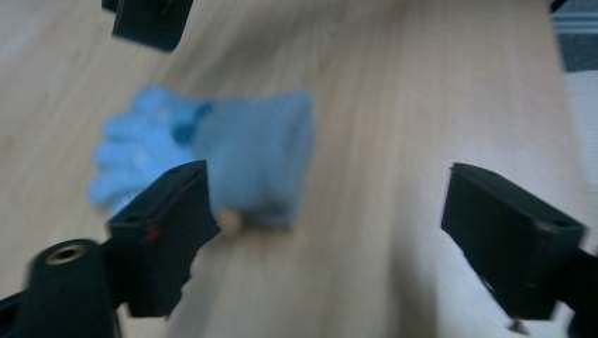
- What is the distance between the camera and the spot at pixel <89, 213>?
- Estimated at 174 millimetres.
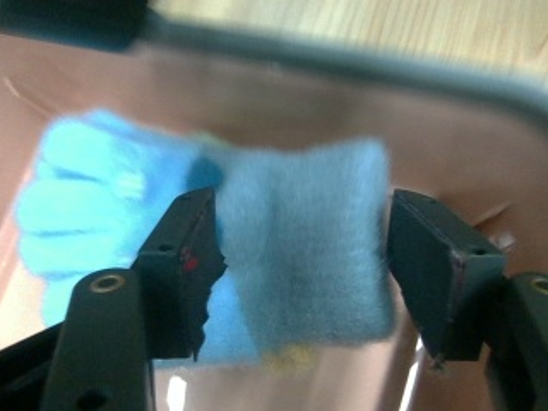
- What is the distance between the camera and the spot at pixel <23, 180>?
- Estimated at 217 millimetres.
